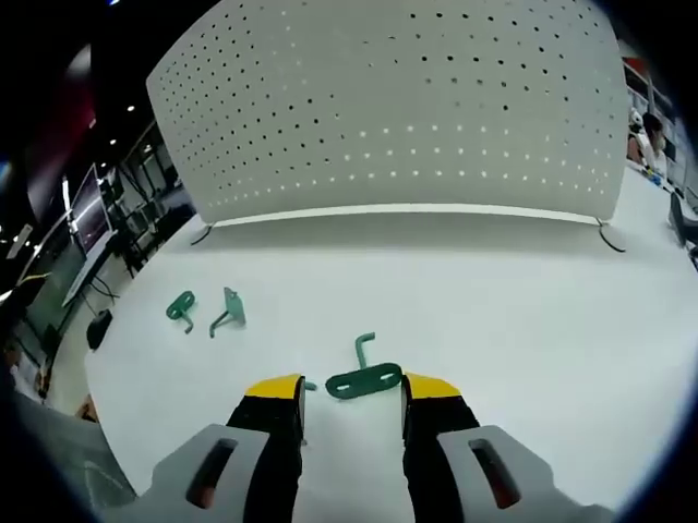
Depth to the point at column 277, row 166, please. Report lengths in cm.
27.5 cm from the camera.

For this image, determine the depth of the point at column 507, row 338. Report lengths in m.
Depth: 0.127 m.

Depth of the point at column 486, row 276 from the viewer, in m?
The camera is 0.170 m from the point at column 486, row 276.

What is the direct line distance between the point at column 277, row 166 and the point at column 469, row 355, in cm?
I get 30.1 cm.

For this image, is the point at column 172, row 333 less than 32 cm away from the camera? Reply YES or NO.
YES

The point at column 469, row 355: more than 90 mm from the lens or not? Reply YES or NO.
YES

